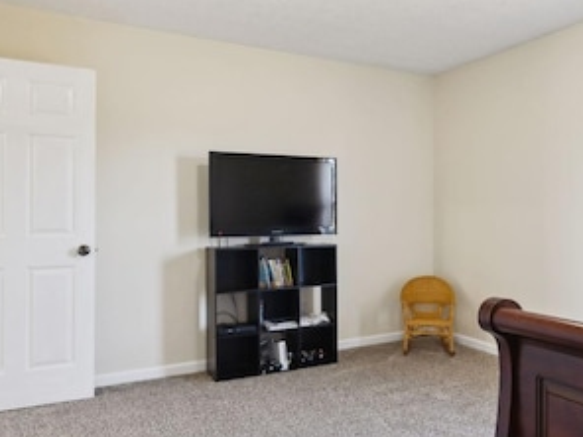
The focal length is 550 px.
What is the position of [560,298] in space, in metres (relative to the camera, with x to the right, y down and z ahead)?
(1.93, 0.57, 3.68)

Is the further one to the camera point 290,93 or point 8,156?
point 290,93

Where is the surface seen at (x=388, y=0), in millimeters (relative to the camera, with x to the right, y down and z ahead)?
(625, -1358, 3419)

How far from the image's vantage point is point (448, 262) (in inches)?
194

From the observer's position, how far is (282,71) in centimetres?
460

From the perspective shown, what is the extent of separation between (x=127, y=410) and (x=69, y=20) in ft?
8.43

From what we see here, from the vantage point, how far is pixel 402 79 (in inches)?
197

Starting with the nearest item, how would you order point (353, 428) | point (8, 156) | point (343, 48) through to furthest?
point (353, 428) < point (8, 156) < point (343, 48)

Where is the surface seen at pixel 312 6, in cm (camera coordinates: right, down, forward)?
(16, -135, 360)

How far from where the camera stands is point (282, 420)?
323 cm

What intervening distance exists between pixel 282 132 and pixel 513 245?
206 centimetres

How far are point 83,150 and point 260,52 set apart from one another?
1.54 meters

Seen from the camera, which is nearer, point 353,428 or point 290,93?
point 353,428

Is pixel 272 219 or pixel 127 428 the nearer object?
pixel 127 428

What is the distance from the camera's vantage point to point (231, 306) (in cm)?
436

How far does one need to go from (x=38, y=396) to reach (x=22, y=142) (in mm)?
1547

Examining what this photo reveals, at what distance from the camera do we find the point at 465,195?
185 inches

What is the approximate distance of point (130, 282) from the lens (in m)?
4.20

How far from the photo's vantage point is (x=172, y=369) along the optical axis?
14.1ft

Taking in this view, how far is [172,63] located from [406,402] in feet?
9.56

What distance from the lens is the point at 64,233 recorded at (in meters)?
3.83

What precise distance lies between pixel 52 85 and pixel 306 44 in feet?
5.73

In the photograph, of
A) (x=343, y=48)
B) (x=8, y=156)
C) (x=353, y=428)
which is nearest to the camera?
(x=353, y=428)
